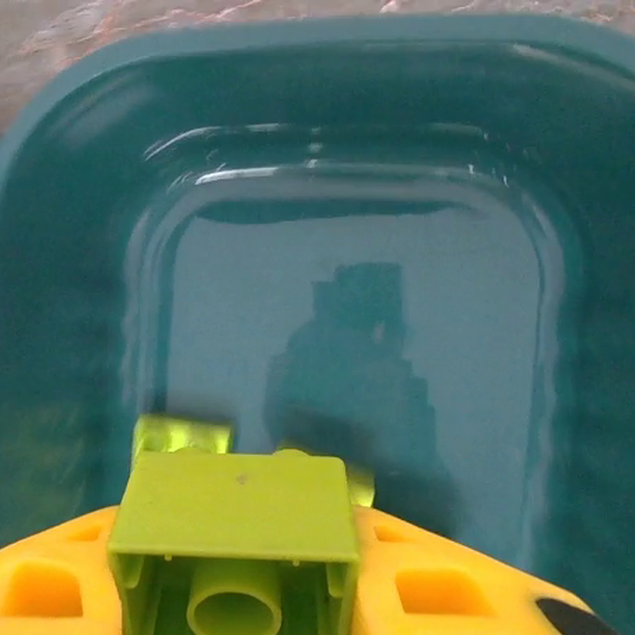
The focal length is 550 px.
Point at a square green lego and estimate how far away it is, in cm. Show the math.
Position in the image: (234, 555)
Endpoints: (109, 561), (358, 561)
Span in pixels = 358 − 109 = 249 px
Real span ≈ 3.2 cm
Depth = focal length × real span ÷ span in pixels = 550 × 3.2 ÷ 249 = 7.1 cm
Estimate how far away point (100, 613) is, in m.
0.062
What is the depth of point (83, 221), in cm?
15.6
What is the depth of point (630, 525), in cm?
12.8
